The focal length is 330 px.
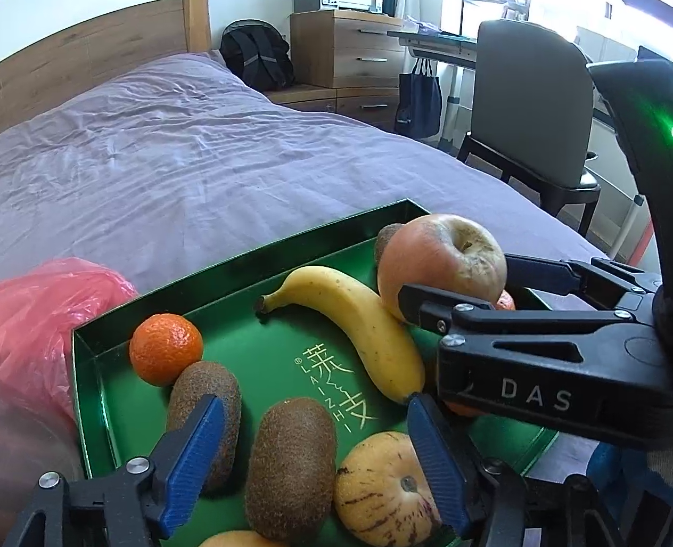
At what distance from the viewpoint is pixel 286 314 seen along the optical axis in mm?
223

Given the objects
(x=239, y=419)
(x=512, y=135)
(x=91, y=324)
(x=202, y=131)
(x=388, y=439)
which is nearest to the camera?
(x=388, y=439)

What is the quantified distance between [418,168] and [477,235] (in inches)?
10.87

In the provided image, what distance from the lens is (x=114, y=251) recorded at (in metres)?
0.269

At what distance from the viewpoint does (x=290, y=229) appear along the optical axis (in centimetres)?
28.8

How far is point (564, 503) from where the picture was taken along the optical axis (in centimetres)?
5.3

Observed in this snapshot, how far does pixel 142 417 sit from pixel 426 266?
0.183 metres

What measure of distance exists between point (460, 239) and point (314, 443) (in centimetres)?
12.7

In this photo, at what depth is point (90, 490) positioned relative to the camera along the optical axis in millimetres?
53

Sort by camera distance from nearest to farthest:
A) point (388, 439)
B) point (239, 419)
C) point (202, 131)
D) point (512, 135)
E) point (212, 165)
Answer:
point (388, 439) → point (239, 419) → point (212, 165) → point (202, 131) → point (512, 135)

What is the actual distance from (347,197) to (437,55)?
1.188m

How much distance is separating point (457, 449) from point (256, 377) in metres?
0.136

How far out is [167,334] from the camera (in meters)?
0.161

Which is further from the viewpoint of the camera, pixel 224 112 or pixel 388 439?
pixel 224 112

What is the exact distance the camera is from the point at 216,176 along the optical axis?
0.383 m

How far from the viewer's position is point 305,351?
7.87 inches

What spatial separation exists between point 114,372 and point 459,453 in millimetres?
212

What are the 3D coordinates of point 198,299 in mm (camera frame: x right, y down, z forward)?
(-98, 17, 219)

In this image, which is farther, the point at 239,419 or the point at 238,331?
the point at 238,331

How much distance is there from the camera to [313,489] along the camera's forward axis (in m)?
0.105

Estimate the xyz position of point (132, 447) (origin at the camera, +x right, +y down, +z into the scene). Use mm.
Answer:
(-117, 97, 141)

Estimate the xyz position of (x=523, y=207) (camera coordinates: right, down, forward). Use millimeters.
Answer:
(246, -94, 379)

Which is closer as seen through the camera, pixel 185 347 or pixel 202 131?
pixel 185 347
